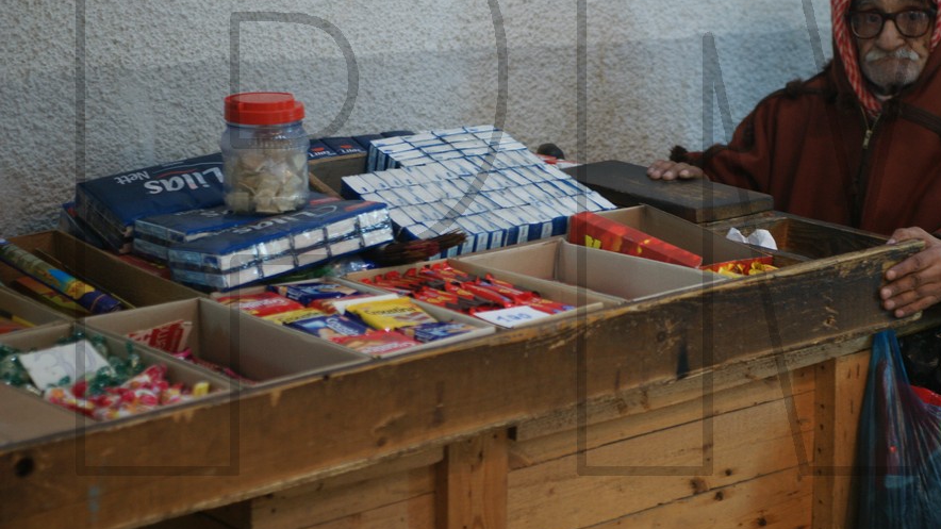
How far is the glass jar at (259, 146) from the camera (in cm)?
335.0
